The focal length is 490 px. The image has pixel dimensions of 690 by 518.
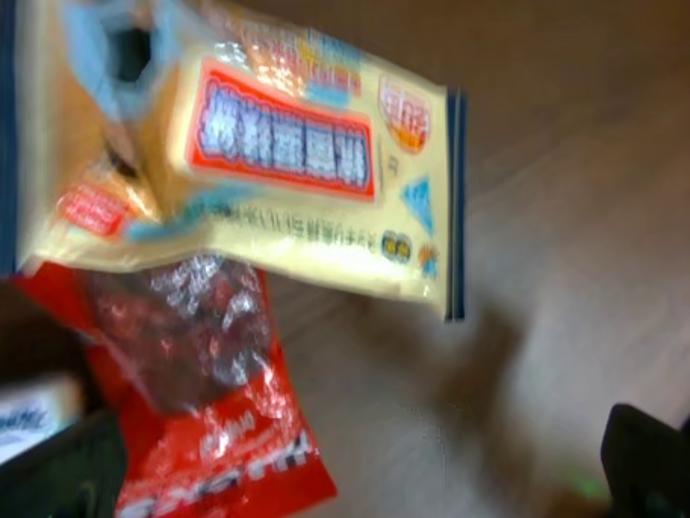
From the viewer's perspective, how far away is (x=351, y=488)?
28.8 centimetres

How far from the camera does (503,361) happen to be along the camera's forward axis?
0.341 m

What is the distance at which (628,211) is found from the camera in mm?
398

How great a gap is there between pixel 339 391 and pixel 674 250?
353 millimetres

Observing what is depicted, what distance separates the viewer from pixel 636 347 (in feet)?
1.372

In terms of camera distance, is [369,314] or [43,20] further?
[369,314]

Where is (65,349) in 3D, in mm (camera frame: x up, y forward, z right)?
(-39, 216, -120)

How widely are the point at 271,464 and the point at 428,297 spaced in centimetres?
11.0

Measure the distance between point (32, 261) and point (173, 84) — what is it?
0.079 meters

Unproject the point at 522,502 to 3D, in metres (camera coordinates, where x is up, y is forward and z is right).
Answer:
(-0.184, 0.362, 0.135)

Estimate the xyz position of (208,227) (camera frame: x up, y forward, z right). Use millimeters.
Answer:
(11, 183, -50)

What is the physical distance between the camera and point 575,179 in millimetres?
364

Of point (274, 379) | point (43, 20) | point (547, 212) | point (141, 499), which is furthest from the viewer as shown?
point (547, 212)

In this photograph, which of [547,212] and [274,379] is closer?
[274,379]

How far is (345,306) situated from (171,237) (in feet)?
0.395

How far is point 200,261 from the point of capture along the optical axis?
214 mm

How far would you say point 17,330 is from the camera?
207 mm

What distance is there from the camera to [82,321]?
186 millimetres

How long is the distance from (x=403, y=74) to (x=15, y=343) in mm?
235

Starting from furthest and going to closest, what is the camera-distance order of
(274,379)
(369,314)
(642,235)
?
1. (642,235)
2. (369,314)
3. (274,379)

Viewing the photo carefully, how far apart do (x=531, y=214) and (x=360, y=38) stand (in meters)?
0.169

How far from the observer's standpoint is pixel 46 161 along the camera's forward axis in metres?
0.164
